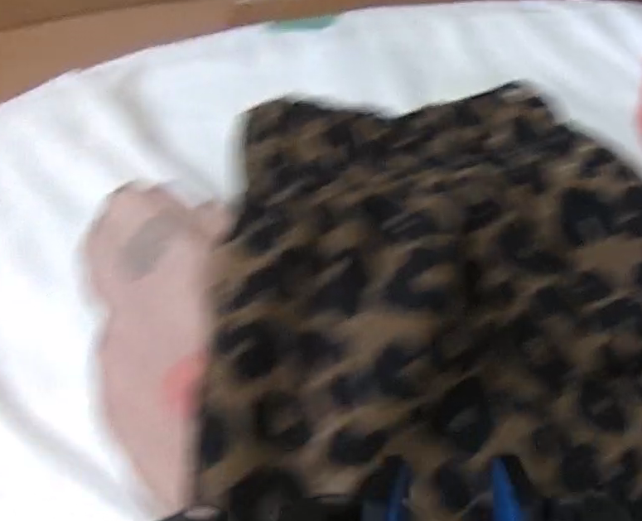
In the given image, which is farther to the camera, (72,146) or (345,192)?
(72,146)

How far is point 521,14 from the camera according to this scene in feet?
1.072

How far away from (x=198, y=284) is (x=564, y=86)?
0.207m

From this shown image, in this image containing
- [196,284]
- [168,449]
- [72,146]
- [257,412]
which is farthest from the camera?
[72,146]

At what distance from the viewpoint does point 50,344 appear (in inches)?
9.89

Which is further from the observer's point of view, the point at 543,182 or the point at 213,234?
the point at 213,234

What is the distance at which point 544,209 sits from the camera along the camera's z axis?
0.222 metres

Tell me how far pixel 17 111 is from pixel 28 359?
152 mm

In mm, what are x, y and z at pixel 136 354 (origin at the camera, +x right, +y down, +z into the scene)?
(-76, 36, 240)

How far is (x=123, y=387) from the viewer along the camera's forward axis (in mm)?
233

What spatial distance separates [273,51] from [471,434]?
235 millimetres

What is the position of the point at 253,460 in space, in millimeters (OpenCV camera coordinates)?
(-22, 60, 180)

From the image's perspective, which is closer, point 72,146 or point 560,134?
point 560,134

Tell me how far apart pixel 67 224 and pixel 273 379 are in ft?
0.496

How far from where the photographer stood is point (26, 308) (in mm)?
259

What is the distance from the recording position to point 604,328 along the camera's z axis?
0.653ft

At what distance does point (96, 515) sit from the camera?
21.4cm

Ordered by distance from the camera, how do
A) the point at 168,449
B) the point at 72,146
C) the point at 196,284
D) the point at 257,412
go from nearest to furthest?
the point at 257,412 → the point at 168,449 → the point at 196,284 → the point at 72,146

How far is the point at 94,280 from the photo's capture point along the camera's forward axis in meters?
0.263

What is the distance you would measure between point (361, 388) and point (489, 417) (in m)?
0.042

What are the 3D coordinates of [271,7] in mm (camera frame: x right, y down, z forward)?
(-39, -171, 391)

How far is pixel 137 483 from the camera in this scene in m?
0.216

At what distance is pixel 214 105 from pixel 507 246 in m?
0.175
